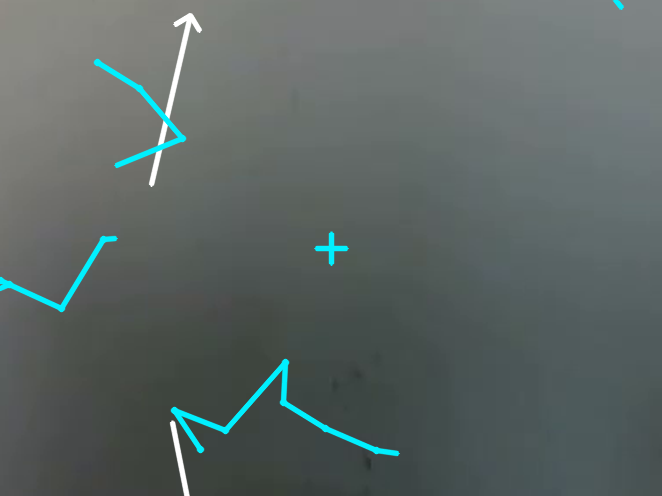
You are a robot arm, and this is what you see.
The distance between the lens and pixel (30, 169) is 10.2 inches.
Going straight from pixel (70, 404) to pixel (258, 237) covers 2.3 inches.
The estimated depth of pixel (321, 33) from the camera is 10.5 inches.
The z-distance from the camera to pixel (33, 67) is 10.4 inches.
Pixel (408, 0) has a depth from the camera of 10.6 inches.
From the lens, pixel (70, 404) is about 9.6 inches away.
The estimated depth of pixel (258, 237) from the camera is 10.0 inches.
